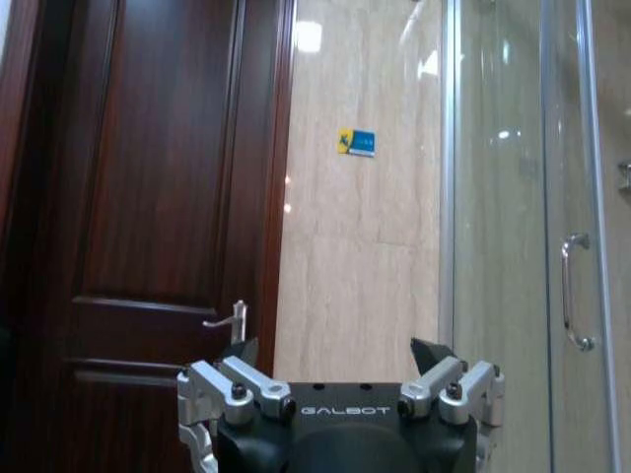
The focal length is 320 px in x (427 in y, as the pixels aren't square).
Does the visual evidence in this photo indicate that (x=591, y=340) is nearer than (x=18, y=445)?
Yes

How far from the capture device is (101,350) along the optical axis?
98.0cm

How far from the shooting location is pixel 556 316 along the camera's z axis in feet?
2.071

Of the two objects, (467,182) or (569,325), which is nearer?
(569,325)

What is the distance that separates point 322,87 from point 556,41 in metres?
0.624

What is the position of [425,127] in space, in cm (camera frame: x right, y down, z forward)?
(36.2, -29.5, 108.1)

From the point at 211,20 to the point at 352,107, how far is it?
56.4 cm

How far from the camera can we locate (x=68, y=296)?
985mm

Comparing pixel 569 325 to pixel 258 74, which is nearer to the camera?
pixel 569 325

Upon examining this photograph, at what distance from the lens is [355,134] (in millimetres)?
1050

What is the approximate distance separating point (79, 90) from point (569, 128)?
1383mm

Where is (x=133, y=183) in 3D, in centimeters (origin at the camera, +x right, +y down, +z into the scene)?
(-60.4, -14.8, 104.4)

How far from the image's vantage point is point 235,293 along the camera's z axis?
1.043m

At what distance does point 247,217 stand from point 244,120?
25.8 centimetres

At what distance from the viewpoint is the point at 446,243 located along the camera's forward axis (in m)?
1.018

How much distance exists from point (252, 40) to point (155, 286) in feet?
2.360

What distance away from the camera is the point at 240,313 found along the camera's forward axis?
3.373ft

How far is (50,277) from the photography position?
3.231 ft

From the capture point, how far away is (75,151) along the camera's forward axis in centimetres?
103.2

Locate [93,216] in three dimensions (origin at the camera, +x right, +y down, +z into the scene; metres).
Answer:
(-0.719, -0.067, 1.018)

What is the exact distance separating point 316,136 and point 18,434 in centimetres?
110.2
